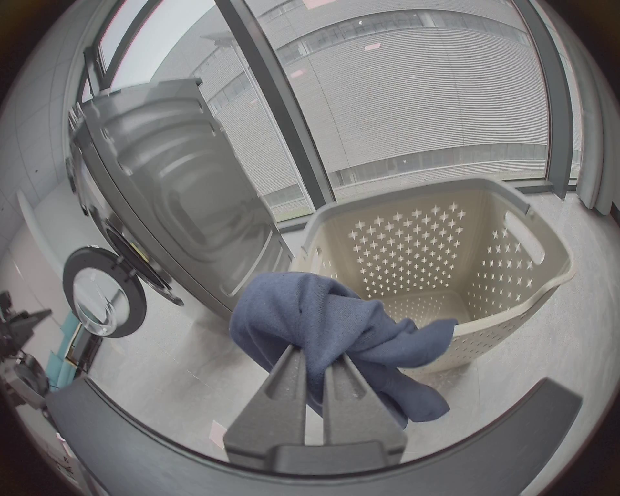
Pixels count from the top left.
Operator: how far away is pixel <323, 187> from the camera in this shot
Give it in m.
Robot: 0.810 meters
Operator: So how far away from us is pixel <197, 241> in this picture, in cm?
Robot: 35.3 centimeters
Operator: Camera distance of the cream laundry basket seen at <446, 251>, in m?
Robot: 0.334 meters
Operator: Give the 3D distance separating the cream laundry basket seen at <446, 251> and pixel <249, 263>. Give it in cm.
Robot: 53.9 centimeters
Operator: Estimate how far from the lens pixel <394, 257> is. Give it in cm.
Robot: 38.7 centimeters
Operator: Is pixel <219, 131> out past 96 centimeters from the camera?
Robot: no
